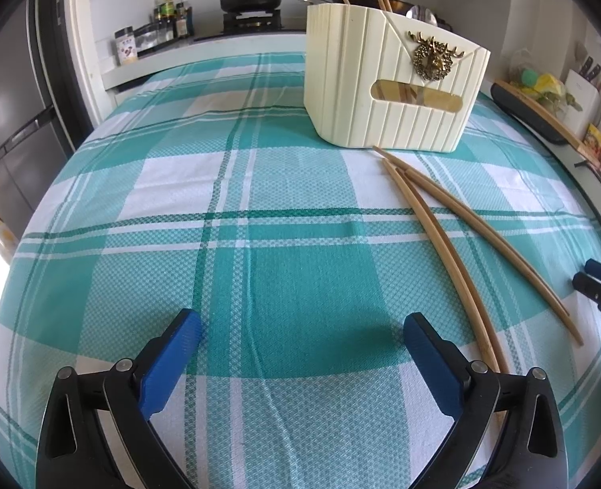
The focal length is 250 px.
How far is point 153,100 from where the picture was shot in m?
0.30

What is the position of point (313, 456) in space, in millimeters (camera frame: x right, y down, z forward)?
(6, 89, 76)

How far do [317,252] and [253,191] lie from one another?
6.5 centimetres

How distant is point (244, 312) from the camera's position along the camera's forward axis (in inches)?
4.54

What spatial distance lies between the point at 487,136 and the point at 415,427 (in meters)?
0.39

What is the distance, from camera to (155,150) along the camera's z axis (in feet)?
0.66

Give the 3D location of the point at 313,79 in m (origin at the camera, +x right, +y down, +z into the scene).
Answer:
(0.012, -0.157, 0.198)

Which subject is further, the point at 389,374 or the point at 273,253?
the point at 273,253

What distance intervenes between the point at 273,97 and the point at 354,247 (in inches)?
9.49

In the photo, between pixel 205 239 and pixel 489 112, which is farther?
pixel 489 112

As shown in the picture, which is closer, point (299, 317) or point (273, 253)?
point (299, 317)

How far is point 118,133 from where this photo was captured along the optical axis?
0.781 ft

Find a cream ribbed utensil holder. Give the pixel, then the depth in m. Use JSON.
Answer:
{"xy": [390, 79], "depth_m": 0.149}

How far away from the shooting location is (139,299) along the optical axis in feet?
0.38

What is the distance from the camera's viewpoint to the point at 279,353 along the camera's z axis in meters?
0.10

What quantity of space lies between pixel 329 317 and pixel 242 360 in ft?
0.15

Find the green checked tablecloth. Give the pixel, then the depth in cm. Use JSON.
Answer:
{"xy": [262, 227], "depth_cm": 14.7}

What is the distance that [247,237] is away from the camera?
0.14 meters

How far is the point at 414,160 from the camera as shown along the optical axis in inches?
7.92
